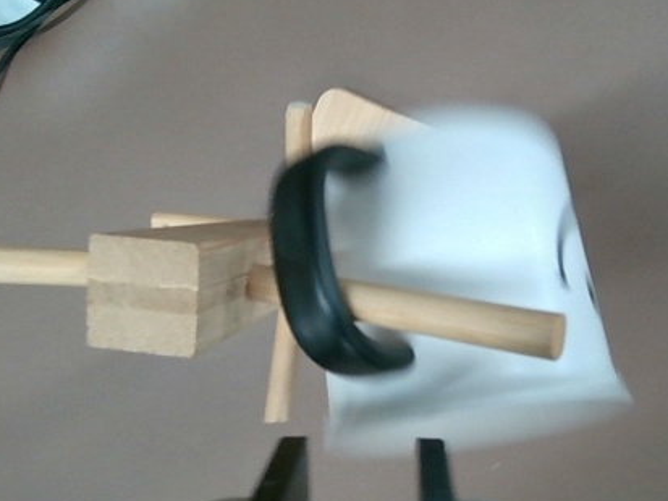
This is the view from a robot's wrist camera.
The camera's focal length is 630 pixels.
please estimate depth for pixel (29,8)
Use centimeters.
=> approx. 51.9 centimeters
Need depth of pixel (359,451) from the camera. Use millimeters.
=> approx. 482 millimeters
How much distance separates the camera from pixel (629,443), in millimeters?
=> approx. 437 millimeters
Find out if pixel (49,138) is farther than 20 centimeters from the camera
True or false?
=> true
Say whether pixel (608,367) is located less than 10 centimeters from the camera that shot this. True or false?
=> false
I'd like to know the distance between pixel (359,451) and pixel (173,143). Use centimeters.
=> approx. 27.7 centimeters
